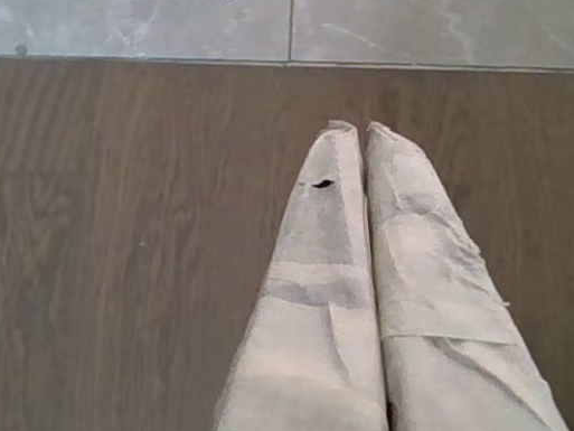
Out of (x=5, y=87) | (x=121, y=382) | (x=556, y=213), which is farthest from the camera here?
(x=5, y=87)

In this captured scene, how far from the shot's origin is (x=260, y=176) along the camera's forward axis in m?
0.742

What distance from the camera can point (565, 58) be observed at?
30.51 inches

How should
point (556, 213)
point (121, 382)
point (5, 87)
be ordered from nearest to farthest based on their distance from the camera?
point (121, 382)
point (556, 213)
point (5, 87)

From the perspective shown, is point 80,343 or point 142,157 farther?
point 142,157

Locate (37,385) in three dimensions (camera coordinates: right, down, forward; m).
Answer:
(-0.232, 0.157, 0.679)

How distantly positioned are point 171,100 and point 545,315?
17.15 inches

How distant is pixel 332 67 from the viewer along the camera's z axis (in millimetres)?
778

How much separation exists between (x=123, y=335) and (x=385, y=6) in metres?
0.449

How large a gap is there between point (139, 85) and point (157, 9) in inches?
3.80

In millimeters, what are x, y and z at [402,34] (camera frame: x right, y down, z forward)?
(125, -199, 788)

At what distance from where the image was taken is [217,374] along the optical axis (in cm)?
68.1

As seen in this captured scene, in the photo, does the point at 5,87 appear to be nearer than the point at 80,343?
No

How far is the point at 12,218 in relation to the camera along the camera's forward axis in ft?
2.386

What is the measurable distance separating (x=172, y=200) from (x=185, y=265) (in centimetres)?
6.9

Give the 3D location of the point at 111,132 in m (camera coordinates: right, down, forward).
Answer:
(-0.185, -0.087, 0.757)

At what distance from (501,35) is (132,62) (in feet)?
1.326

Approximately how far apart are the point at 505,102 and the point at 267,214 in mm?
279

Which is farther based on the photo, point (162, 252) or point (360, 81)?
point (360, 81)

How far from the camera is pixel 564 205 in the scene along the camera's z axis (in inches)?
28.62

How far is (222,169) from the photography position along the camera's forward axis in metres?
0.744

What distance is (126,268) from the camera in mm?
711

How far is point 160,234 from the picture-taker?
0.722 metres
